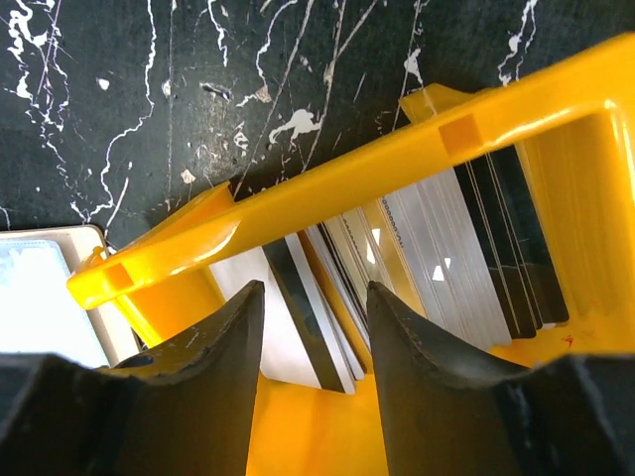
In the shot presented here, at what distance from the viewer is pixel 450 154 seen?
2.96 inches

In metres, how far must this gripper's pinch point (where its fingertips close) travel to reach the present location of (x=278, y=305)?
0.038

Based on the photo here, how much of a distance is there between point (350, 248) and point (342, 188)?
84 mm

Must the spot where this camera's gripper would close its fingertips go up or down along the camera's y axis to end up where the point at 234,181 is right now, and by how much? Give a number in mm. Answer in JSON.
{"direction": "up", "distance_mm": 45}

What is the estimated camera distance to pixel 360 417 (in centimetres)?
16.7

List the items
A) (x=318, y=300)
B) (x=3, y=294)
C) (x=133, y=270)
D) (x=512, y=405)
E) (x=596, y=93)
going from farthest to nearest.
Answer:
1. (x=3, y=294)
2. (x=318, y=300)
3. (x=133, y=270)
4. (x=596, y=93)
5. (x=512, y=405)

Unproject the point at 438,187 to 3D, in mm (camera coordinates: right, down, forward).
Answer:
(43, -20, 144)

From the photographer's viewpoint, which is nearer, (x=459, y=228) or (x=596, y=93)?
(x=596, y=93)

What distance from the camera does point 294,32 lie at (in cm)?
14.2

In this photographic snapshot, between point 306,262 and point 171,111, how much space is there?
0.276 ft

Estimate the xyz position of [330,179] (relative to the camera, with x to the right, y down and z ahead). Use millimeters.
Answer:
(2, -13, 82)

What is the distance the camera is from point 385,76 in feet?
0.474

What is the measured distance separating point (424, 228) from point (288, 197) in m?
0.081

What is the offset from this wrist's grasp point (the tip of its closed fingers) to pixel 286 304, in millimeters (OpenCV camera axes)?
(-14, 10, 30)

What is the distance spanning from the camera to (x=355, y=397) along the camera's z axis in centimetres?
17.9

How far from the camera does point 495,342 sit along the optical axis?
161 mm

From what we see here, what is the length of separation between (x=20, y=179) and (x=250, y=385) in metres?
0.153

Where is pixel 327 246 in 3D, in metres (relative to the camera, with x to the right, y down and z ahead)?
(0.003, 0.002, 0.167)

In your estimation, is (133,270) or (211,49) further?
(211,49)

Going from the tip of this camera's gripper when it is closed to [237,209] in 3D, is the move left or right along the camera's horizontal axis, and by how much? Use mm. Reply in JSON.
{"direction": "left", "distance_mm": 18}

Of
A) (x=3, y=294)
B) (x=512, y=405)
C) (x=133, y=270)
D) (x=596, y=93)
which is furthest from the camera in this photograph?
(x=3, y=294)

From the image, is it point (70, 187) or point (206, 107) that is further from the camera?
point (70, 187)

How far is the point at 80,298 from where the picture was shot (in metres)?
0.104

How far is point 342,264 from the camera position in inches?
6.66

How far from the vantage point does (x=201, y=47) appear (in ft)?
0.483

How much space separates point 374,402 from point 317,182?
4.89 inches

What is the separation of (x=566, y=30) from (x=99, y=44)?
0.172m
